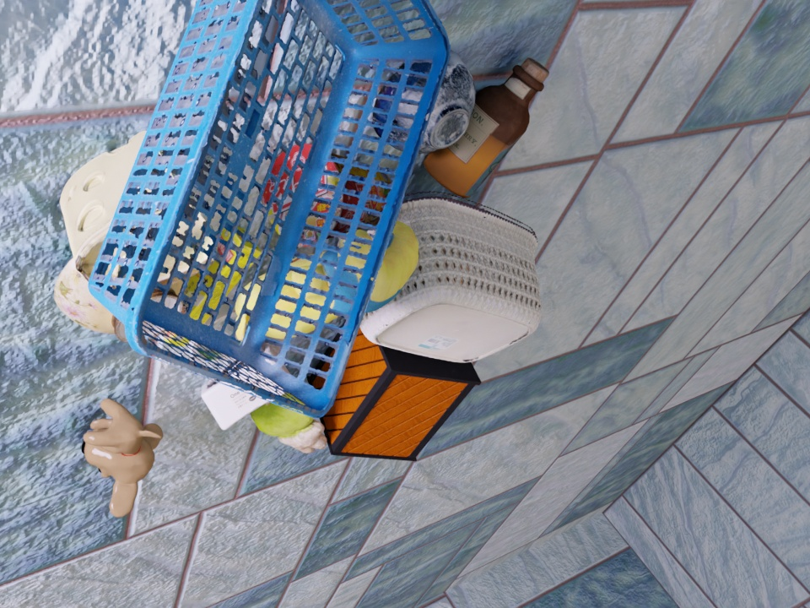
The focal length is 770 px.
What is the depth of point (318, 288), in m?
0.767
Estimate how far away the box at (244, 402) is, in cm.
97.1
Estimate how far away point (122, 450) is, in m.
0.890
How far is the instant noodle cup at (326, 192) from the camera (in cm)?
79.4
